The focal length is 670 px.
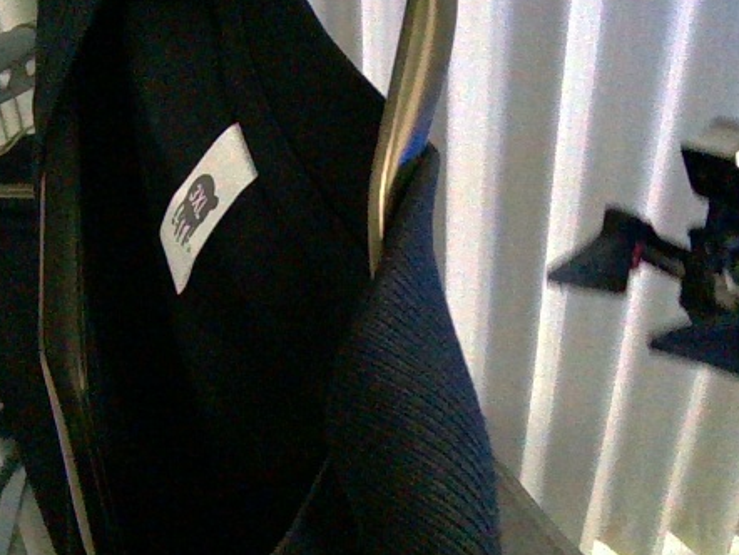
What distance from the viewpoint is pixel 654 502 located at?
1548 millimetres

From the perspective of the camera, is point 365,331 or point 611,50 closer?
point 365,331

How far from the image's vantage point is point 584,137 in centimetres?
107.7

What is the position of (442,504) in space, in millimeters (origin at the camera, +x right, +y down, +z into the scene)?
(7, 21, 63)

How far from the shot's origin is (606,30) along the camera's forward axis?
39.15 inches

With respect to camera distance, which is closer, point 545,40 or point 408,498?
point 408,498

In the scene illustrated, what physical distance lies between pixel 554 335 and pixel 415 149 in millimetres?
1271

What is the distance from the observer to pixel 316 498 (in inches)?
2.51

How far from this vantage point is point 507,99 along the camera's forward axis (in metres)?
1.043

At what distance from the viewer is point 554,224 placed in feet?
3.773

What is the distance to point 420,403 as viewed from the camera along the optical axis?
0.214ft

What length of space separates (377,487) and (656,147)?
3.765 ft

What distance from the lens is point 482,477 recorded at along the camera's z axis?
6.5 cm

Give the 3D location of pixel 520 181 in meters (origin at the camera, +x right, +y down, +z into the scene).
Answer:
(0.249, -0.160, 1.120)

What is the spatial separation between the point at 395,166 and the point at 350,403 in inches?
1.27

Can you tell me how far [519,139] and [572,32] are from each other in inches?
7.01

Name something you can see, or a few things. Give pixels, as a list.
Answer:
- white label [206, 208]

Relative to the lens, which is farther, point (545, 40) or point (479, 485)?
point (545, 40)
